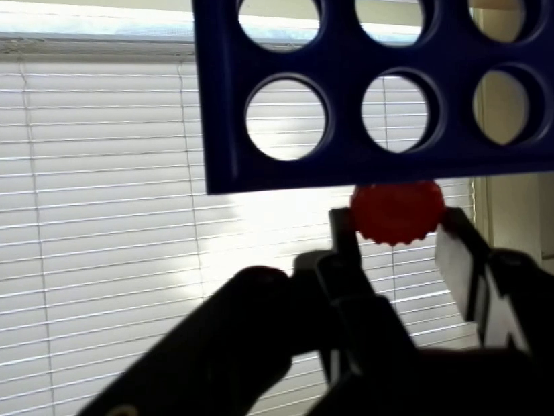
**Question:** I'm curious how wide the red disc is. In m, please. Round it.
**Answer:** 0.02

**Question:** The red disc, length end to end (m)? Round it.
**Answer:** 0.03

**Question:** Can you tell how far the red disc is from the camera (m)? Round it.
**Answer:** 0.16

